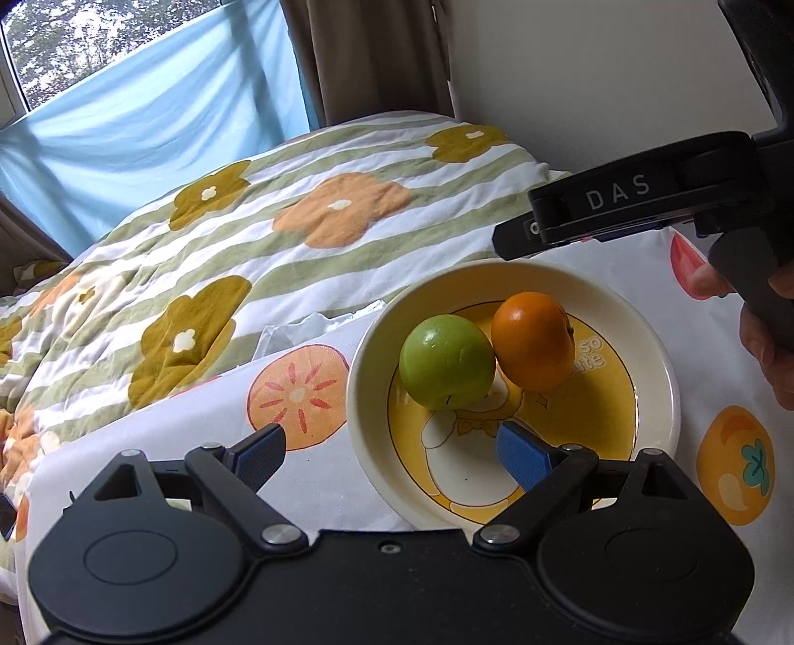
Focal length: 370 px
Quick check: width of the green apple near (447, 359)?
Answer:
54mm
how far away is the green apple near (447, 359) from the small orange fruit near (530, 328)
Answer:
49mm
